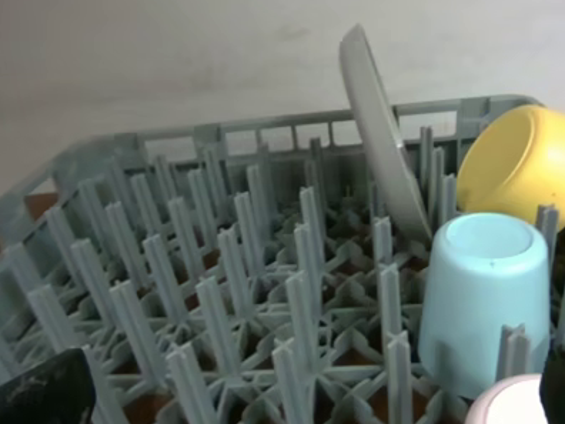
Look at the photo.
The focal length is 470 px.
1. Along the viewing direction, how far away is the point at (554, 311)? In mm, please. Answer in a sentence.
From the viewpoint of this photo, the point at (554, 311) is 304 millimeters away.
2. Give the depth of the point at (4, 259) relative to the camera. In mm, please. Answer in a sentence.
The point at (4, 259) has a depth from the camera of 396 millimeters.
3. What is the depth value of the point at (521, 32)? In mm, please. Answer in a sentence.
The point at (521, 32) lies at roughly 532 millimeters from the camera.
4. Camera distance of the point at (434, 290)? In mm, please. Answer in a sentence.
Seen from the camera, the point at (434, 290) lies at a depth of 245 millimeters.
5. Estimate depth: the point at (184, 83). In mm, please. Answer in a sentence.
In this image, the depth of the point at (184, 83) is roughly 603 millimeters.
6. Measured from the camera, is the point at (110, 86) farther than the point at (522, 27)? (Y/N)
Y
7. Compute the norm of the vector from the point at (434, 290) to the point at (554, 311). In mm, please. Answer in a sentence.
The point at (554, 311) lies at a distance from the point at (434, 290) of about 124 millimeters.
